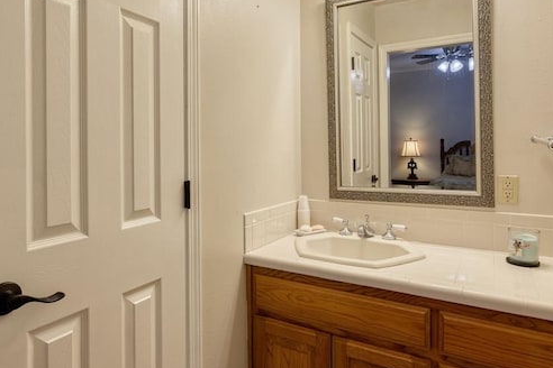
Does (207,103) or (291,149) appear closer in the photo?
(207,103)

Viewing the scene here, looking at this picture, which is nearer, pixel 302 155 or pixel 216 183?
pixel 216 183

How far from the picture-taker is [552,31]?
1.48m

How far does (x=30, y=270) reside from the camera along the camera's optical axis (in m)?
0.85

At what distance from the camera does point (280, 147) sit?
1.85 metres

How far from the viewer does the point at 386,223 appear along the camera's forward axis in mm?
1835

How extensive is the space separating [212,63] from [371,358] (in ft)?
4.04

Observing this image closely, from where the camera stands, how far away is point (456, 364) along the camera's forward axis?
122cm

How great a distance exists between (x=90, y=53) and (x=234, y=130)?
64cm

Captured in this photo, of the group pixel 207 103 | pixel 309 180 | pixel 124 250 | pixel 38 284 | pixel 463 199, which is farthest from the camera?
pixel 309 180

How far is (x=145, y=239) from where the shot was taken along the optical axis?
1144 mm

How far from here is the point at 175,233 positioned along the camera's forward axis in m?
1.25

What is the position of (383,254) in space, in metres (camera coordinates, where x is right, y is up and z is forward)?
(0.50, -0.33, 1.74)

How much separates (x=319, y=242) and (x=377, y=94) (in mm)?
801

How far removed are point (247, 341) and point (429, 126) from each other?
128 centimetres

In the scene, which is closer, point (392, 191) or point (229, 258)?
point (229, 258)

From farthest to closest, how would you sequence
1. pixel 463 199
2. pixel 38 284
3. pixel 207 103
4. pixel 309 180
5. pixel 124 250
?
pixel 309 180, pixel 463 199, pixel 207 103, pixel 124 250, pixel 38 284

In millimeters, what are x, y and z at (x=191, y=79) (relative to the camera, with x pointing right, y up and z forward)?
(-301, 373, 1280)

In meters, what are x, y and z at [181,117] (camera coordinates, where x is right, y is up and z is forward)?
(-0.33, 0.23, 1.25)

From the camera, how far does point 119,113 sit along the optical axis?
1.05 m

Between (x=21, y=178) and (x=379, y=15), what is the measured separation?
1698 millimetres

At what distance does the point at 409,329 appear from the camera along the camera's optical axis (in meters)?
1.28

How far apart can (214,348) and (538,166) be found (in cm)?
150
